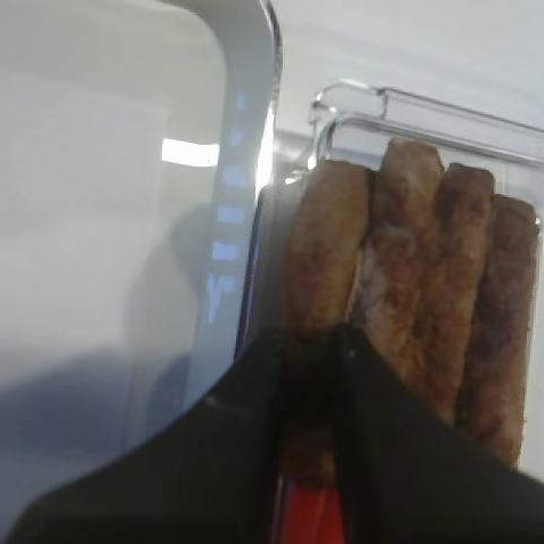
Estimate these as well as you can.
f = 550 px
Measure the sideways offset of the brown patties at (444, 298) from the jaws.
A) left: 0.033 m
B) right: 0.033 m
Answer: B
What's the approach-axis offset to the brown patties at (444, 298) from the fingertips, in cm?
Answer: 1.8 cm.
